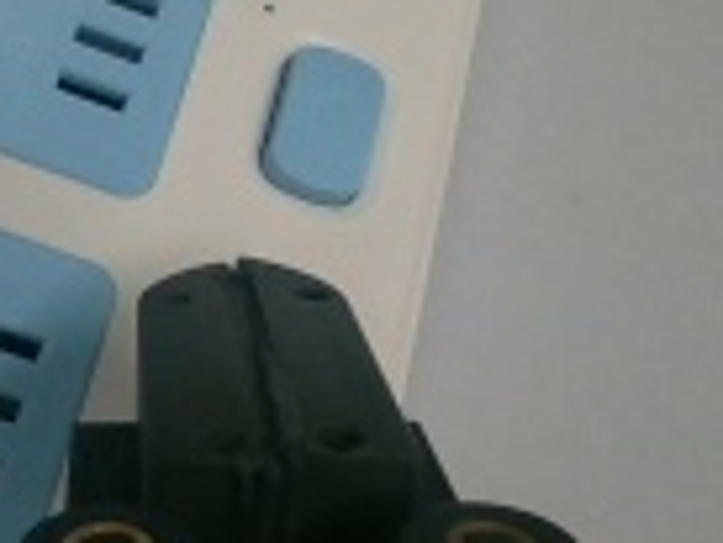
Which one's nearer, the spot at pixel 102,529 or the spot at pixel 150,2?
spot at pixel 102,529
Work out which of the spot at pixel 76,392 and the spot at pixel 340,413 is closer to the camera.
spot at pixel 340,413
Now find how far the spot at pixel 324,398 is from the spot at pixel 356,60. Measure in centimetres. Just the number.
5.9
i need the depth for the spot at pixel 356,60
Measure in centimetres. Just the number.
13.3
How far from the camera would you say the spot at pixel 324,398 is? Measure in centimetres. Just the number.
8.4
